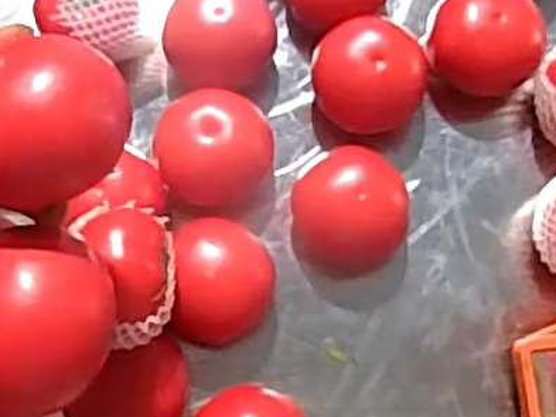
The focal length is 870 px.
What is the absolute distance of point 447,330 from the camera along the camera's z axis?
1.691 ft

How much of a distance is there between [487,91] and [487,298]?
12.7 centimetres

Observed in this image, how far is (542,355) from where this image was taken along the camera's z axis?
0.477 meters

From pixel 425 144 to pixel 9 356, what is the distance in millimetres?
316

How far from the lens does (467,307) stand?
525 millimetres

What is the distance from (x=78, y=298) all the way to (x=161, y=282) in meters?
0.112

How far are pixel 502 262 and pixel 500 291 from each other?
0.059 ft

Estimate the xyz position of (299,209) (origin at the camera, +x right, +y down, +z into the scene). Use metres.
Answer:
(0.012, 0.000, 0.506)

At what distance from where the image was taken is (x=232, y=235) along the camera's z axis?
1.600ft

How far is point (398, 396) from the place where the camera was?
505mm

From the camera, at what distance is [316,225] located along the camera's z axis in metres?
0.502

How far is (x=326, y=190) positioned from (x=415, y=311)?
8.9cm

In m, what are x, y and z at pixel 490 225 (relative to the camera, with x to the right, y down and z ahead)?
(0.127, 0.009, 0.536)

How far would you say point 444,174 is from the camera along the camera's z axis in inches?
21.32

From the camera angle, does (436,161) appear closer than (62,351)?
No

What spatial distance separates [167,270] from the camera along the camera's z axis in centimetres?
43.7

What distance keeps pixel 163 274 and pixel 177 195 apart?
9.2 cm

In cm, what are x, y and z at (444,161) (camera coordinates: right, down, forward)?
(10.2, -2.9, 54.4)

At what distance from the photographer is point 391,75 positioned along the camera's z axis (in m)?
0.506
